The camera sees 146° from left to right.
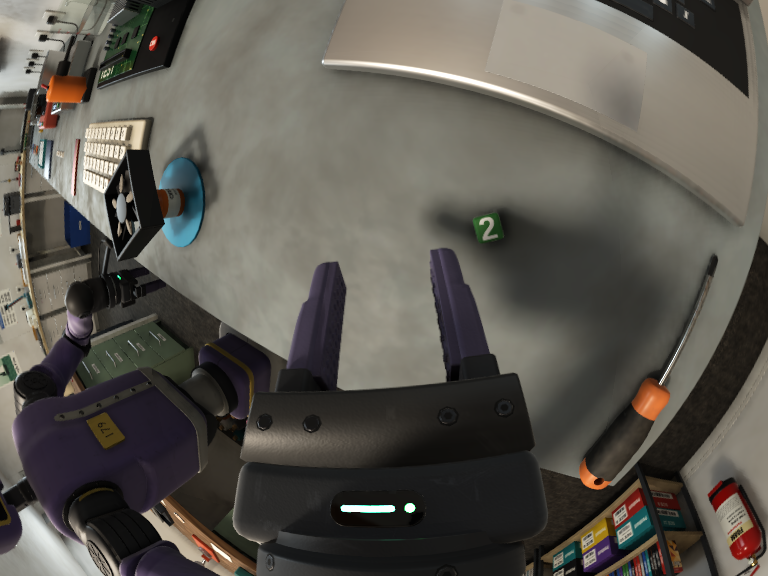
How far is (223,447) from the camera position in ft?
5.299

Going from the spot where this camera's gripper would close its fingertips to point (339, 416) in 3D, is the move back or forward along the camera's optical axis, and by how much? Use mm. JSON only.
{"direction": "back", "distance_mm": 65}

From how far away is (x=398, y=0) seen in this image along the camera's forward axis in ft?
0.458

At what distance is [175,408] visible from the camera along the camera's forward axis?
0.381 meters

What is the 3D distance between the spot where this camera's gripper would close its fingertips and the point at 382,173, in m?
0.094

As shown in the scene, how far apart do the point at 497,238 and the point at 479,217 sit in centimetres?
1.6

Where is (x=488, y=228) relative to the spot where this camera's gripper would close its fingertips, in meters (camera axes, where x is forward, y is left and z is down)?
(0.036, -0.060, -0.027)

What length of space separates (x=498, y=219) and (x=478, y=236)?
0.016 m

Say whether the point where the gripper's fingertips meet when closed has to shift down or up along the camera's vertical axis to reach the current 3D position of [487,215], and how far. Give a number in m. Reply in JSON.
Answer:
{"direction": "up", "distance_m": 0.034}

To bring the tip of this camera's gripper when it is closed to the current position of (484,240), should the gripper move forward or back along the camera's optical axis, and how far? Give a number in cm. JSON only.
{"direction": "forward", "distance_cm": 3.8}

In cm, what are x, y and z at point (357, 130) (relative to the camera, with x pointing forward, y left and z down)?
(19.1, 1.9, -11.0)

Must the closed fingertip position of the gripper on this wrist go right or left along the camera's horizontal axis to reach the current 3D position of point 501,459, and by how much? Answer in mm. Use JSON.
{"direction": "right", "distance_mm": 23}

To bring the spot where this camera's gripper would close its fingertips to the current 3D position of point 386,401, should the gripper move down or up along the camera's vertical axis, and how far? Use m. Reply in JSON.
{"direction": "down", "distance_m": 0.034}

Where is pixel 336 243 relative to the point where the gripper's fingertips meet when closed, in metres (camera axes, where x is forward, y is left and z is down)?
(0.088, 0.036, -0.025)

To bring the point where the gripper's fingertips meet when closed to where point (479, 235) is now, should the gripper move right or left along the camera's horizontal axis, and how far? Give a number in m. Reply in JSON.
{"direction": "right", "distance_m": 0.055}

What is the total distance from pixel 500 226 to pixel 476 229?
0.014 m

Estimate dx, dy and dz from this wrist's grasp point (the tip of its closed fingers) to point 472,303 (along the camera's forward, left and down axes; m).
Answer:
(-0.033, -0.028, 0.013)

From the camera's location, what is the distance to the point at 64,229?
2.080 metres

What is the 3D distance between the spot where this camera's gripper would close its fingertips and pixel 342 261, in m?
0.097

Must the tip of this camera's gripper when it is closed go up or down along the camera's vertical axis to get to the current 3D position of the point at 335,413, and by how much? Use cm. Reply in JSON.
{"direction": "down", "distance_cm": 3.7}
